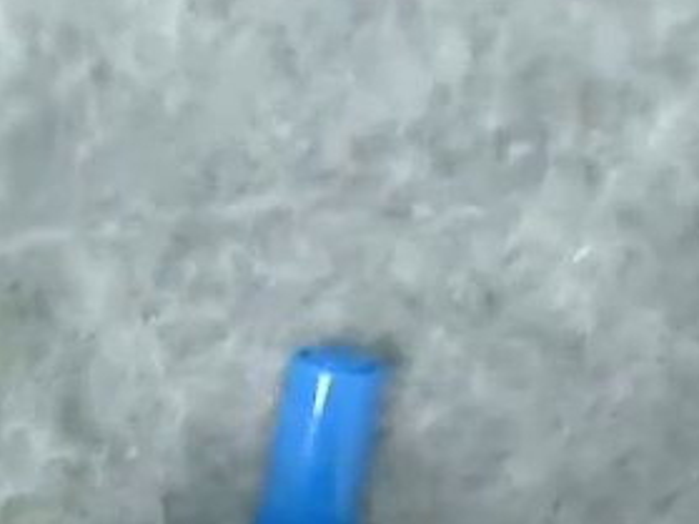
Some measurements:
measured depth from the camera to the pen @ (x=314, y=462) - 122mm
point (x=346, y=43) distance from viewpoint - 122mm
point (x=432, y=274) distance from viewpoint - 126mm
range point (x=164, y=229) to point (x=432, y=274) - 30mm
